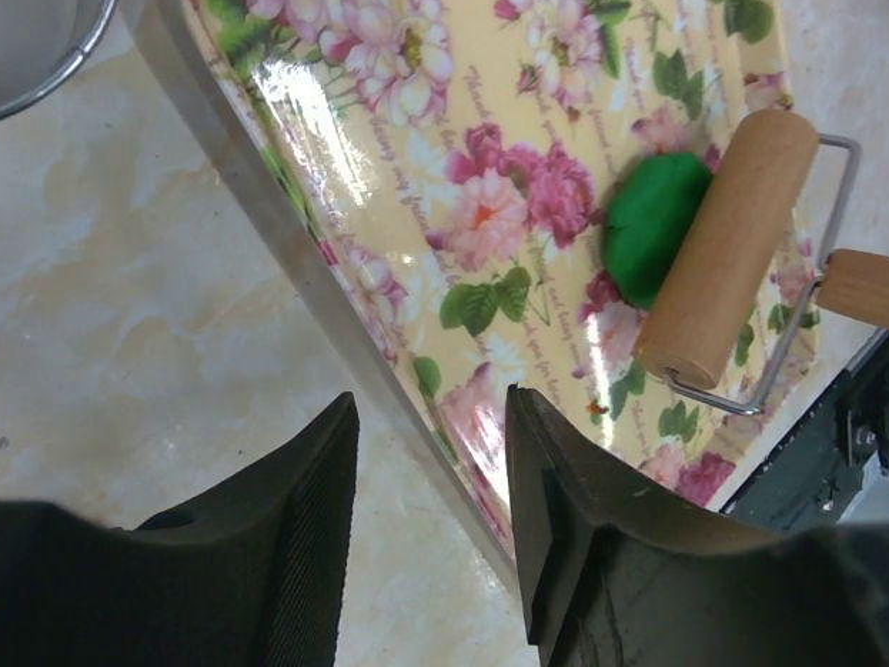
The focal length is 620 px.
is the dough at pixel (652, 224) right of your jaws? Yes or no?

Yes

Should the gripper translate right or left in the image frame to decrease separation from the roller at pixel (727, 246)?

Right

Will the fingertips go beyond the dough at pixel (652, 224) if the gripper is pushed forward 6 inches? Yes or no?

Yes

